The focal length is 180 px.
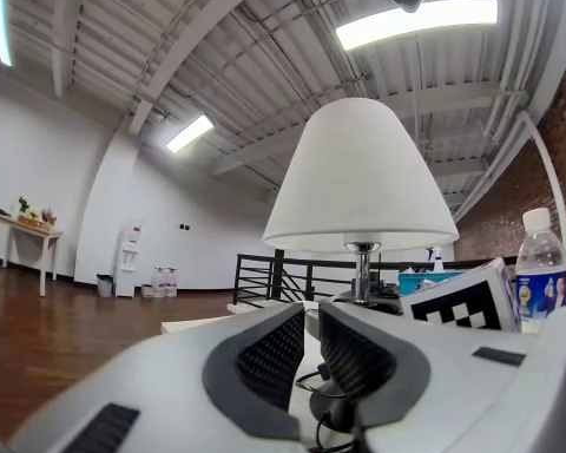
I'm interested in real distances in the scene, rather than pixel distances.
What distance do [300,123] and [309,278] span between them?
2069 millimetres

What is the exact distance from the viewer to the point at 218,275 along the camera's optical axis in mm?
3589

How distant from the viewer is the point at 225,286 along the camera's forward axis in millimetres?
3705

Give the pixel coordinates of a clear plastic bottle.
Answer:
[540, 262]

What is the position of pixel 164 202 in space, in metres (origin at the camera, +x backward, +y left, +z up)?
(-2.768, 2.034, 0.390)

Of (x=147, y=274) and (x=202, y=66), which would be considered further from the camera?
(x=147, y=274)

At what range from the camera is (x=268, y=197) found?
469.6 centimetres

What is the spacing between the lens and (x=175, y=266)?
2.904 metres

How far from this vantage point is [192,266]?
3.167 m

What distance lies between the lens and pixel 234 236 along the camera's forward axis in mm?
3915

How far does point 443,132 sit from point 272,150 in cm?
249.8

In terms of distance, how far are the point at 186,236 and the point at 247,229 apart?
1.435 meters

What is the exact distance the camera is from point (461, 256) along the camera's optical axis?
3279 mm

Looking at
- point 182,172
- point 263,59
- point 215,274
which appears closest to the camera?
point 263,59

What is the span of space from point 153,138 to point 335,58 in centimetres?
295.9

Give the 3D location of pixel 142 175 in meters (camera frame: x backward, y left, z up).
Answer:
(-2.446, 2.297, 0.791)

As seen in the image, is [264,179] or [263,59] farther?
[264,179]

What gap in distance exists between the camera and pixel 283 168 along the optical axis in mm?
3534
